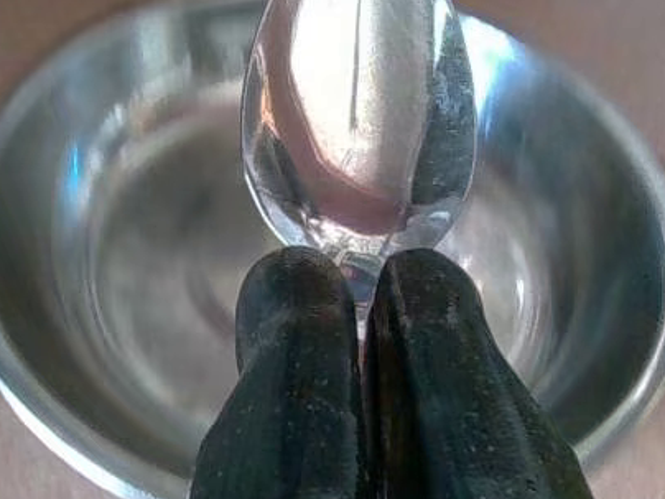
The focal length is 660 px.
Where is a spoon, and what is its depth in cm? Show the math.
Location: (356, 97)
Edge pixels: (242, 107), (473, 107)
Apparent size = 473 - 242 = 231 px
True size: about 4.4 cm
Depth = focal length * true size / apparent size = 660 * 4.4 / 231 = 12.6 cm
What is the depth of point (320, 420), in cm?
6.3
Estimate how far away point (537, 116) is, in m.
0.192
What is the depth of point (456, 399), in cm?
6.5
